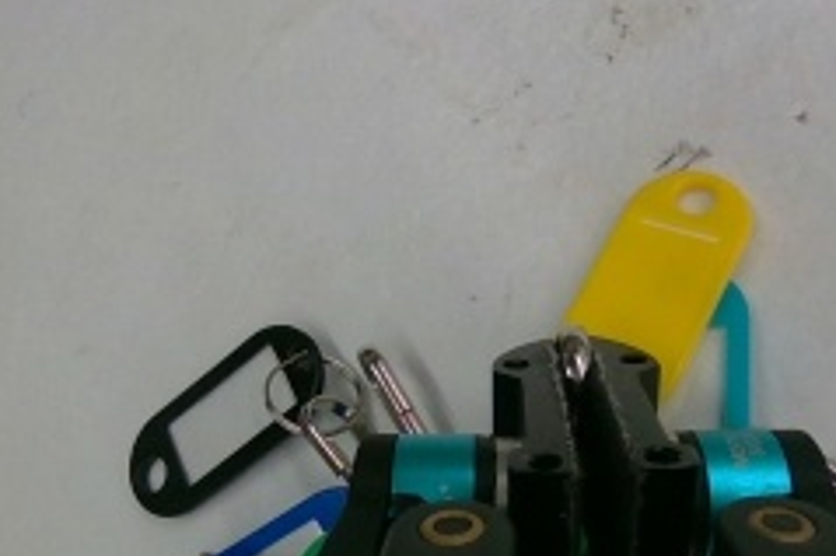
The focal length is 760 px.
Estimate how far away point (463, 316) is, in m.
0.139
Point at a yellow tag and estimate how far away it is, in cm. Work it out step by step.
Location: (662, 274)
Edge pixels: (604, 245), (720, 303)
Size in pixels = √((720 − 604)² + (303 − 245)²) = 130 px
Physical size ≈ 2.2 cm
Depth = focal length × physical size / size in pixels = 760 × 2.2 / 130 = 12.9 cm
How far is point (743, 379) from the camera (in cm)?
12.2
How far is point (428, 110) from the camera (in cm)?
15.4
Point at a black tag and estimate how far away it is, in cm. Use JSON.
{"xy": [211, 421], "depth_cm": 14.9}
